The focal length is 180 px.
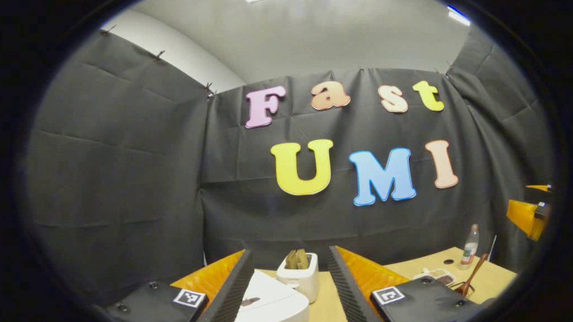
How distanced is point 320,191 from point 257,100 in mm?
875

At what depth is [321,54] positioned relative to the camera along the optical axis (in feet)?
7.706

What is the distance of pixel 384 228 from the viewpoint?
0.764 meters

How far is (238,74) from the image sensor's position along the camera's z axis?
3.066m

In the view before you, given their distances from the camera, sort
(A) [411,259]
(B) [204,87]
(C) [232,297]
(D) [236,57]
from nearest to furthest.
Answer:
1. (C) [232,297]
2. (A) [411,259]
3. (B) [204,87]
4. (D) [236,57]

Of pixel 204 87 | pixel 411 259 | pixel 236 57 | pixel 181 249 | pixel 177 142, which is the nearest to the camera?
pixel 411 259

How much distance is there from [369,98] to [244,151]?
0.907 m

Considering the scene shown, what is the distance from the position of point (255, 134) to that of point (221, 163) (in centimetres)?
32.2

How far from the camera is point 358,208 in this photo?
0.843 m

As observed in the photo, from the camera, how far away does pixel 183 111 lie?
1100 mm

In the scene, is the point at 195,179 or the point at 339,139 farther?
the point at 195,179

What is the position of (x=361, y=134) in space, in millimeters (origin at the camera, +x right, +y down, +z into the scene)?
(432, -181, 954)

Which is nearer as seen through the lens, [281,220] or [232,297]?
[232,297]

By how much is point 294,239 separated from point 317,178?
1.328ft

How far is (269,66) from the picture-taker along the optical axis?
9.307 ft

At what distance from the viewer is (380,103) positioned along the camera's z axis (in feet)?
3.192

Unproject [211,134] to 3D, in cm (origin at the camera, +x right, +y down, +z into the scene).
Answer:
(-58.3, -23.8, 127.8)

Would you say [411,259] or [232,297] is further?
[411,259]

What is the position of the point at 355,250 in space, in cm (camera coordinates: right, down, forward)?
(37.2, 53.1, 77.9)

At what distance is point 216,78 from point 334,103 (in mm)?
2367

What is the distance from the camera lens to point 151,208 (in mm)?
737

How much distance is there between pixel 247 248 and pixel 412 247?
0.967m

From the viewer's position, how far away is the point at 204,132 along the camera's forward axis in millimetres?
1309
